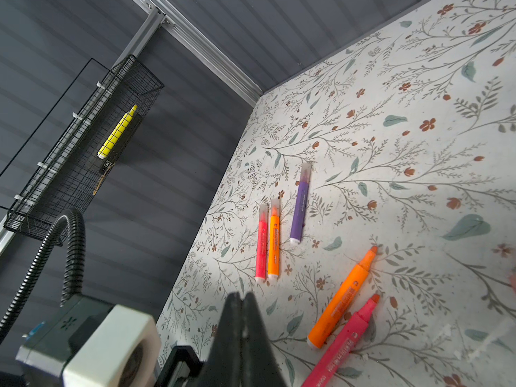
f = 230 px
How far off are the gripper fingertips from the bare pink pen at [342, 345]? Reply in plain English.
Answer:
Something like 19.4 cm.
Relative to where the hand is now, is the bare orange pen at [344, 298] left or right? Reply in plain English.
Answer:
Easy: right.
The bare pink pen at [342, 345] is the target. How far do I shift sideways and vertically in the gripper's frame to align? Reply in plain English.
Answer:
In the gripper's frame, pointing the fingers straight at the bare pink pen at [342, 345] calls for a shift of 9.5 cm right and 15.3 cm down.
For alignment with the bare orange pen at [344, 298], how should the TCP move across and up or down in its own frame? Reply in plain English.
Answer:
The gripper should go 10.5 cm right and 13.3 cm down.
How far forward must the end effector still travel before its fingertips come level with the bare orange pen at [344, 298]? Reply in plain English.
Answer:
10.5 cm in the pointing direction.
